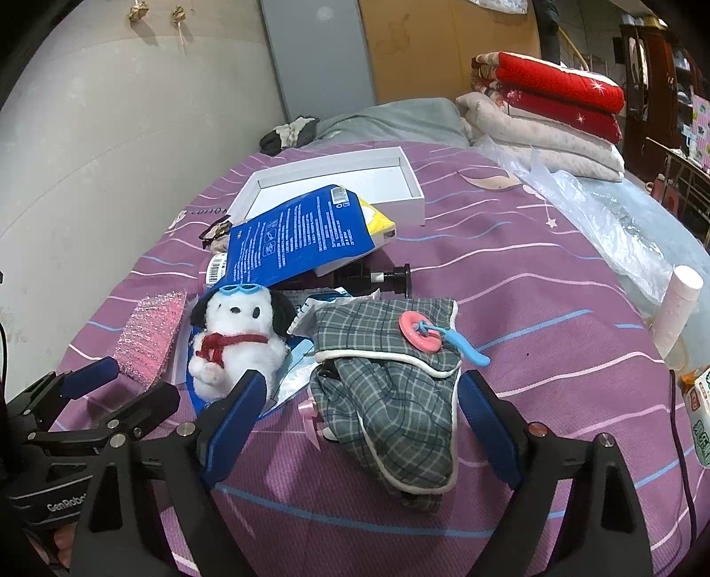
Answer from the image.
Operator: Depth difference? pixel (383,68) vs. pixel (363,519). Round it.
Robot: around 76 centimeters
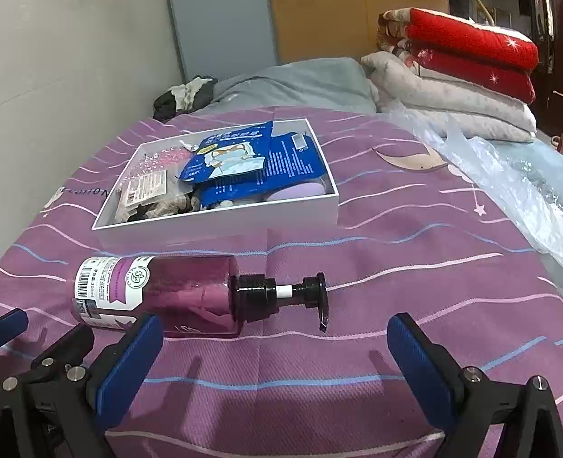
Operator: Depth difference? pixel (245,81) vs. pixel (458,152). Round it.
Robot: around 43 centimeters
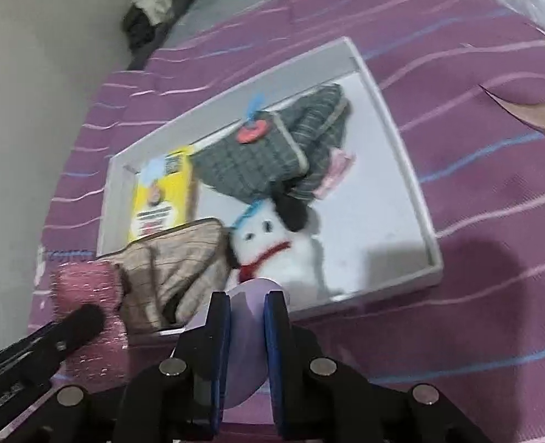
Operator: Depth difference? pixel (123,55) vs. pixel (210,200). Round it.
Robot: around 43 centimeters
